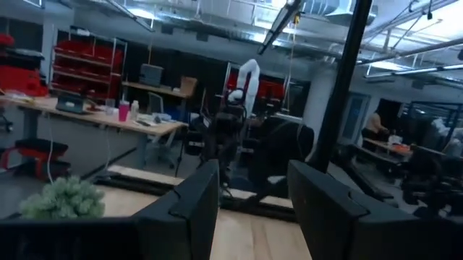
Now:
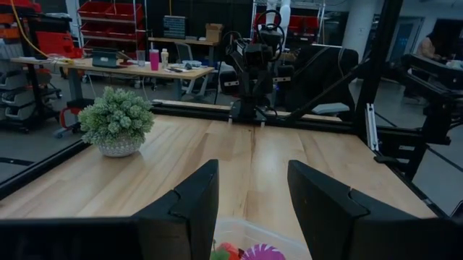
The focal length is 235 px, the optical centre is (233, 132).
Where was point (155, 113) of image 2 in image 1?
[112, 185]
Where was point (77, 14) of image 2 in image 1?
[51, 49]
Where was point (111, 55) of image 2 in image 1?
[78, 101]
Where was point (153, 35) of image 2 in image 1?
[128, 79]
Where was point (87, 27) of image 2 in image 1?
[60, 62]
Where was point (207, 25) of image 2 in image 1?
[182, 78]
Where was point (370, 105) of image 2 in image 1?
hidden
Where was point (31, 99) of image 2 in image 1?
out of view
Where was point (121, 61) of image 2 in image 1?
[89, 106]
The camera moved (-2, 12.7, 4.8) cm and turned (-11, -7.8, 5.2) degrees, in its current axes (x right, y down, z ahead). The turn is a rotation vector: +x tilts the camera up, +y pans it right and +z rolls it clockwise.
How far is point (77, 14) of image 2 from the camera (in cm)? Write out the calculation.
Match in image 1: (51, 49)
Lens distortion: small
With the camera's turn undone = (51, 49) rotated by (11, 7.8, -5.2) degrees = (77, 21)
Shift in y = 21 - 14 = 7 px, too small to triangulate
Depth ~ 411.8 cm
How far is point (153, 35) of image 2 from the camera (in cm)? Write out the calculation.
Match in image 1: (128, 79)
Lens distortion: small
With the camera's turn undone = (128, 79) rotated by (11, 7.8, -5.2) degrees = (153, 42)
Shift in y = 42 - 35 = 7 px, too small to triangulate
Depth ~ 429.3 cm
